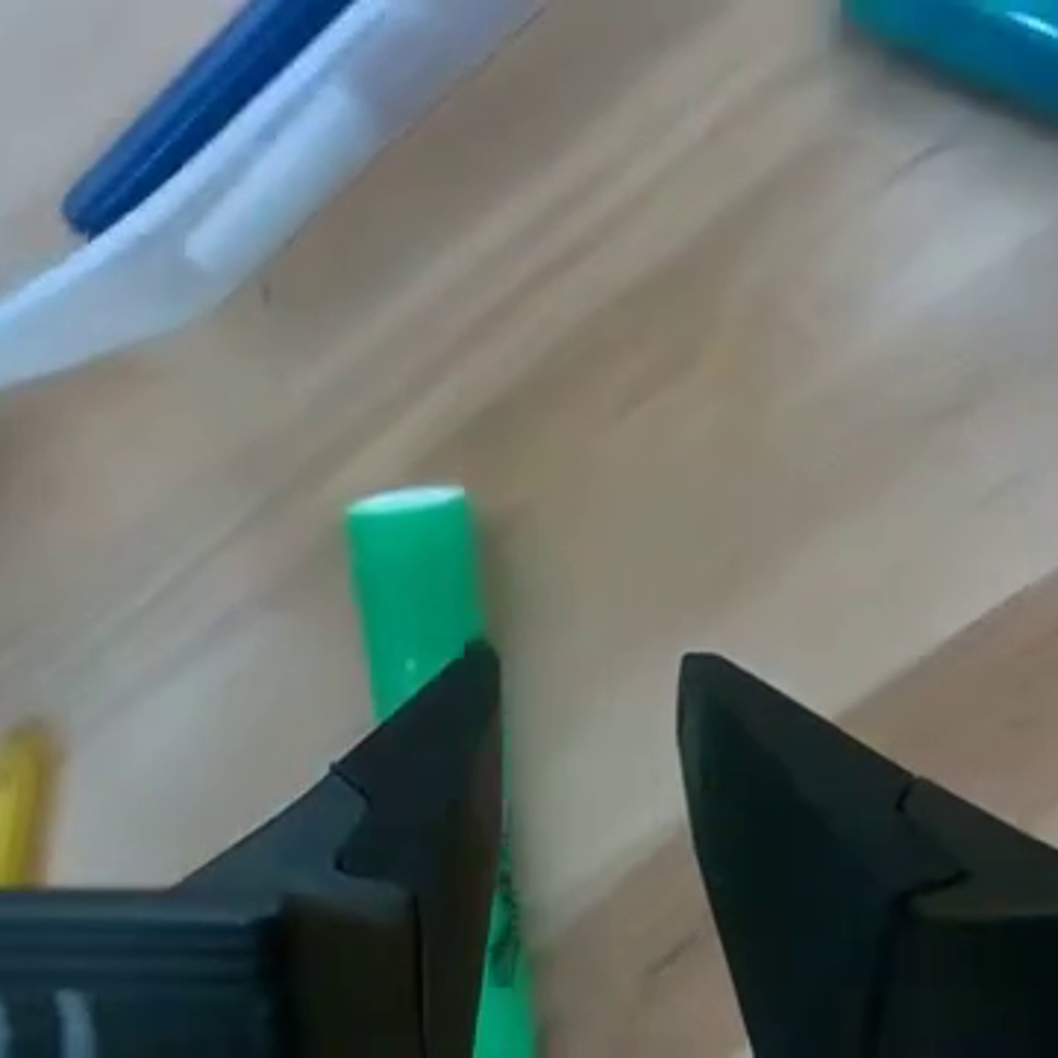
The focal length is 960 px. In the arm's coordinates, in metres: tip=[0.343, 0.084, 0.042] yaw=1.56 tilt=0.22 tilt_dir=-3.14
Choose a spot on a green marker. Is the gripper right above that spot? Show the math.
Green marker: at (409, 527)
Where the gripper would land: (586, 635)
Error right in the picture: about -0.026 m
Error up in the picture: about 0.018 m
Picture right, in the arm's axes = (cos(yaw), sin(yaw)) = (cos(1.56), sin(1.56)) = (0.011, 1.000)
Picture up, in the arm's axes = (-sin(yaw), cos(yaw)) = (-1.000, 0.011)
Move = error right * picture right + error up * picture up = -0.026 * (0.011, 1.000) + 0.018 * (-1.000, 0.011) = (-0.018, -0.026) m
New position = tip + move = (0.343, 0.084) + (-0.018, -0.026) = (0.325, 0.058) m
Distance to move = sqrt((-0.018)^2 + (-0.026)^2) = 0.032 m
Lined up (within 0.02 m)? 0.032 >= 0.02, so no
